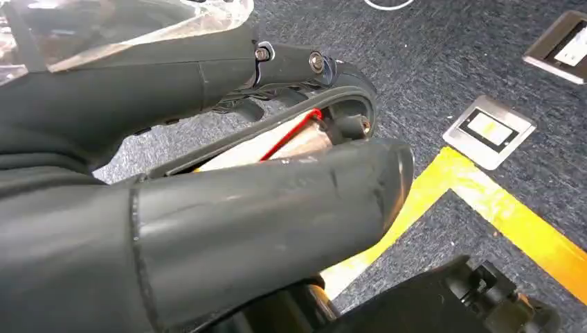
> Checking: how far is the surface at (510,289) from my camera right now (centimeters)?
It's roughly 16.0 cm from the lens.
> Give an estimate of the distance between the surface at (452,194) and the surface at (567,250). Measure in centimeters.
Somewhere around 15.9 cm.
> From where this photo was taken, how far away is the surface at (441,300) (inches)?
Depth: 5.3 in.
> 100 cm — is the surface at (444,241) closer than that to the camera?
yes
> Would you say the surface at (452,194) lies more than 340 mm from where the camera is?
yes
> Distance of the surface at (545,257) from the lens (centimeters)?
I'd estimate 41.1 cm.
